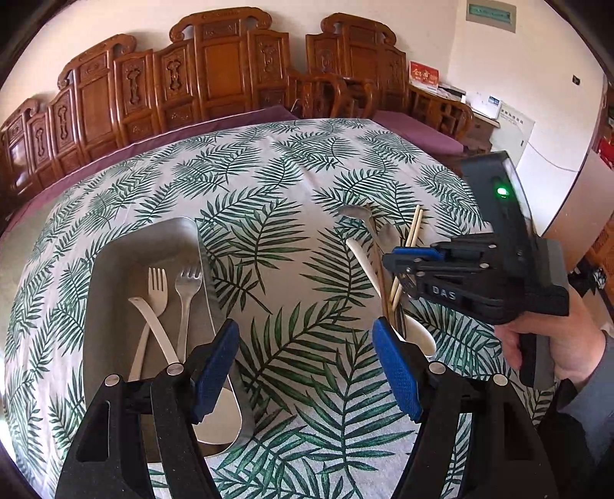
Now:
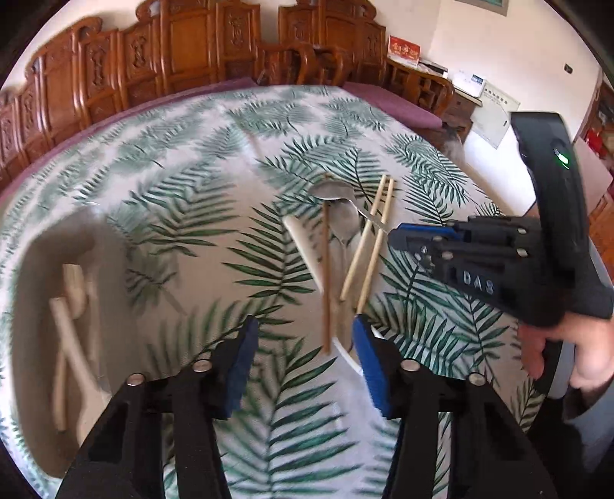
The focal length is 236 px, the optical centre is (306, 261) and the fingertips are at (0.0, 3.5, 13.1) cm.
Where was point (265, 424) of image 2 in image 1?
[341, 397]
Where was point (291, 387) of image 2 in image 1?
[360, 368]
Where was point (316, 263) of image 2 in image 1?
[374, 275]
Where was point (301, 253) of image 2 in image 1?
[363, 268]
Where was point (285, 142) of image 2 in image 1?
[335, 175]
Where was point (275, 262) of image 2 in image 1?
[342, 274]
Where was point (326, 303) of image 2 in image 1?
[384, 305]
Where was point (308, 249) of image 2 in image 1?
[367, 265]
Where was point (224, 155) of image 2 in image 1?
[284, 184]
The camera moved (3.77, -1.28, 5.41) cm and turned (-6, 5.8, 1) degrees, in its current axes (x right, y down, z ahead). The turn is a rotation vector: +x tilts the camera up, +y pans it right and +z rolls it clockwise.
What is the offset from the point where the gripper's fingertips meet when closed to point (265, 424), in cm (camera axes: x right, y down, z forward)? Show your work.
Same point in image 1: (341, 397)
Lens distortion: too large to triangulate
Depth by eye ≈ 12.1 cm
Right of the camera ≈ -2.6 cm
Down from the camera ≈ 10.3 cm
From the fingertips = (right, down, depth) − fingertips = (-2.6, 10.3, 12.1) − (0.0, 3.5, 13.1) = (-2.6, 6.8, -1.0) cm
If I closed now, would that point be between the fingertips? no
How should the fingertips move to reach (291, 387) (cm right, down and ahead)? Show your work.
Same point in image 1: (360, 368)
Lens distortion: large, but it mostly cancels out here
Corrected for the turn = (360, 368) rotated by (6, -5.8, -1) degrees = (335, 337)
Shift in y = 337 − 387 = -50 px
Pixels from centre = 337 − 261 = 76 px
Depth = (focal length × move down − pixels from centre × move ahead) / shift = (236 × (-1.28) − 76 × 5.41) / (-50) = (-302.08 − 411.16) / (-50) = -713.24 / (-50) = 14.3 cm
Right of the camera ≈ -1.0 cm
Down from the camera ≈ 8.5 cm
From the fingertips = (right, down, depth) − fingertips = (-1.0, 8.5, 14.3) − (0.0, 3.5, 13.1) = (-1.0, 5.0, 1.2) cm
If I closed now, would that point be between the fingertips? no
